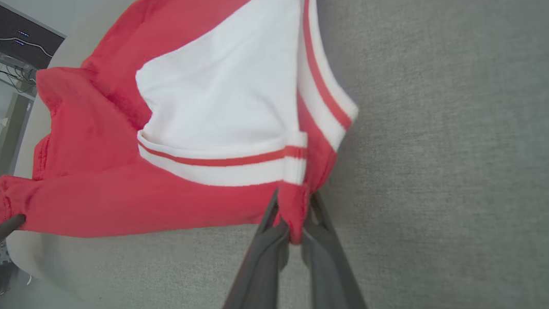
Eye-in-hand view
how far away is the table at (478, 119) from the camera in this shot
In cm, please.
~9.4 centimeters
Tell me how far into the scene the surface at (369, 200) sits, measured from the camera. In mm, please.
~112 millimeters
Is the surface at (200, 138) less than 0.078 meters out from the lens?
no
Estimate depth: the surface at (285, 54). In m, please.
~0.137 meters
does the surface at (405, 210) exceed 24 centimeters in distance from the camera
no
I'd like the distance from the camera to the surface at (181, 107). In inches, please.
~7.0 inches
